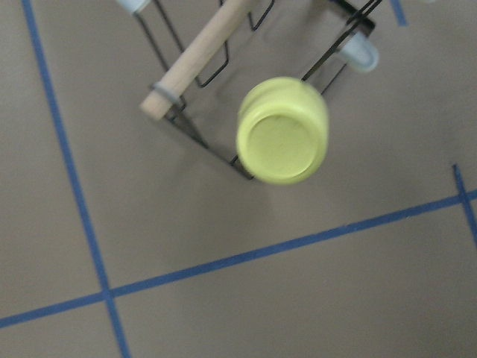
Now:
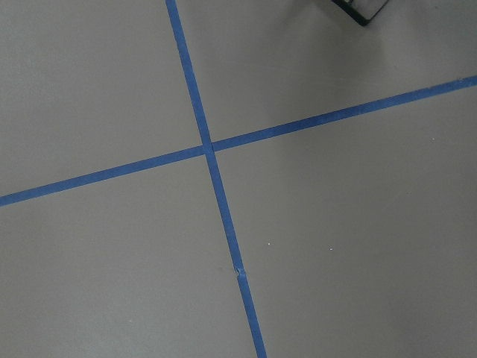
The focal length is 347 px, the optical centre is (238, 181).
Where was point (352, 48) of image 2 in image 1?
[242, 198]
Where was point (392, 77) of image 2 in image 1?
[281, 224]
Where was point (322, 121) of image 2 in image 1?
[216, 267]
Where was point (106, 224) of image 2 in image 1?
out of view
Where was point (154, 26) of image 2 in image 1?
[58, 180]
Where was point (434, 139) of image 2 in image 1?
[324, 282]
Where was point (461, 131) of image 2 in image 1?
[350, 274]
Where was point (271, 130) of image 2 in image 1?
[168, 277]
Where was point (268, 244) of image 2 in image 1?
out of view
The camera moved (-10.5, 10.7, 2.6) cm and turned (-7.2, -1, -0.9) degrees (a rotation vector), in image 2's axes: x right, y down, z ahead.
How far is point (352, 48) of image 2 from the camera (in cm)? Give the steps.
Match in image 1: (242, 198)
Lens distortion: small
Corrected for the turn = (242, 198) rotated by (7.2, 1, 0.9) degrees = (248, 154)
Shift in y = 154 − 48 = 106 px
Pixels from centre = 154 − 181 = -27 px
Depth = (focal length × move down − pixels from centre × move ahead) ÷ shift = (347 × 10.7 − (-27) × 2.6) ÷ 106 = (3712.9 − (-70.2)) ÷ 106 = 3783.1 ÷ 106 = 35.7 cm
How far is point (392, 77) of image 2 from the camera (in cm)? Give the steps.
Match in image 1: (281, 224)
Lens distortion: small
Corrected for the turn = (281, 224) rotated by (7.2, 1, 0.9) degrees = (286, 181)
Shift in x = 286 − 392 = -106 px
Pixels from centre = 286 − 238 = 48 px
Depth = (focal length × move right − pixels from centre × move ahead) ÷ shift = (347 × (-10.5) − 48 × 2.6) ÷ (-106) = (-3643.5 − 124.8) ÷ (-106) = -3768.3 ÷ (-106) = 35.6 cm
